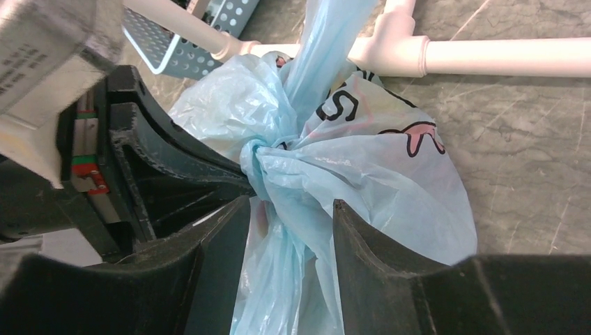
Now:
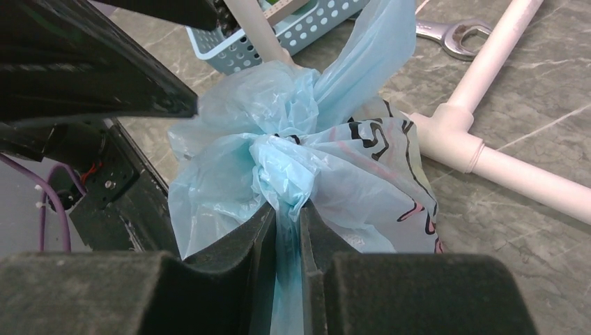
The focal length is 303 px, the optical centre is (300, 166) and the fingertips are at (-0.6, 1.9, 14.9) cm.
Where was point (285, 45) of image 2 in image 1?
[226, 27]
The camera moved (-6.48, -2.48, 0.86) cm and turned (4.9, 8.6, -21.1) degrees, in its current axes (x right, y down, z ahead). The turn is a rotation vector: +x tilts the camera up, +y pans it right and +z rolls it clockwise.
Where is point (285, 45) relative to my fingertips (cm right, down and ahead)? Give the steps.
In image 1: (226, 27)
Lens distortion: small
Corrected for the turn = (226, 27) rotated by (-4.9, -8.6, 21.1) degrees = (232, 27)
Parallax in x = 232 - 285 = -53 px
Pixels from centre = 232 - 300 = -68 px
Depth = (focal length * move right - pixels from centre * move ahead) / parallax = (303 * (-6.48) - (-68) * 0.86) / (-53) = (-1963.44 - (-58.48)) / (-53) = -1904.96 / (-53) = 35.9 cm
Right of the camera: about -1.9 cm
Down from the camera: about -14.4 cm
From the fingertips = (right, down, depth) - fingertips = (-1.9, -14.4, 35.9) - (-0.6, 1.9, 14.9) = (-1.3, -16.3, 21.0) cm
Between the fingers? no
